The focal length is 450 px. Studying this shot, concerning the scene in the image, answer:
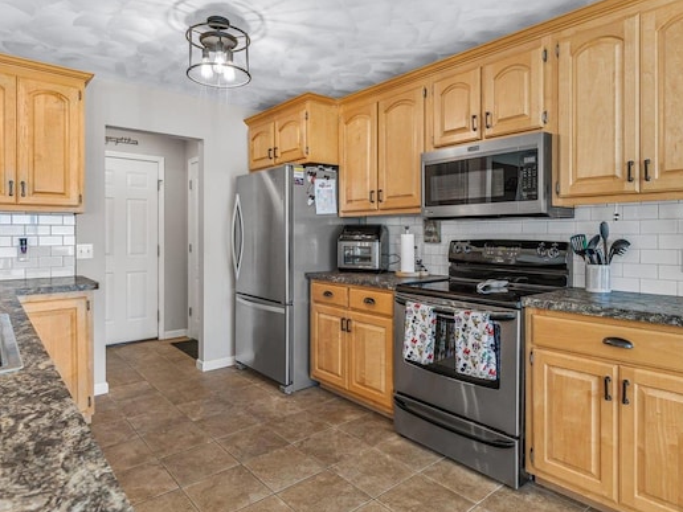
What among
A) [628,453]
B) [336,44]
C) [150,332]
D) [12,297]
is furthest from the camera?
[150,332]

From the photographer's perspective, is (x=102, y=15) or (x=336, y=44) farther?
(x=336, y=44)

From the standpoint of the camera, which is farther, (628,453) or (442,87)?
(442,87)

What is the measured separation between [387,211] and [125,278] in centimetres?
310

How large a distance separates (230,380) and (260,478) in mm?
1522

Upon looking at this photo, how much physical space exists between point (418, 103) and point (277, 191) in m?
1.21

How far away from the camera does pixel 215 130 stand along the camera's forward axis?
390 centimetres

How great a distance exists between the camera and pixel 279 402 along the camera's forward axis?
10.7ft

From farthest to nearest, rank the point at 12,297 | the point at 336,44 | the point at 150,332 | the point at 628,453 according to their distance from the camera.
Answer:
1. the point at 150,332
2. the point at 336,44
3. the point at 12,297
4. the point at 628,453

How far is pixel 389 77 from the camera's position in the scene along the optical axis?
3.34m

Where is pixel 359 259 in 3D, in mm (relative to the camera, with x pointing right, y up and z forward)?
(132, -30, 3538)

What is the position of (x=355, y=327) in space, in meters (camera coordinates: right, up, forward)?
(0.09, -0.49, 3.15)

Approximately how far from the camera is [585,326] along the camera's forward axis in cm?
204

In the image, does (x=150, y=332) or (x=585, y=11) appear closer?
(x=585, y=11)

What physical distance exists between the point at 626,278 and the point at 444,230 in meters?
1.19

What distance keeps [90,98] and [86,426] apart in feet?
10.4

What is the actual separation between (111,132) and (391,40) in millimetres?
3240

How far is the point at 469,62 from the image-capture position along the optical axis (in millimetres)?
2738

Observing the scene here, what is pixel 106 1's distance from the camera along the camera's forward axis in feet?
7.11

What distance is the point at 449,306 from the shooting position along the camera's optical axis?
2465 mm

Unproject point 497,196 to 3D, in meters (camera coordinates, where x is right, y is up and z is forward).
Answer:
(0.87, 0.34, 2.60)

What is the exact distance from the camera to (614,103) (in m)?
2.20

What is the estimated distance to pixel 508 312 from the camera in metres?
2.23
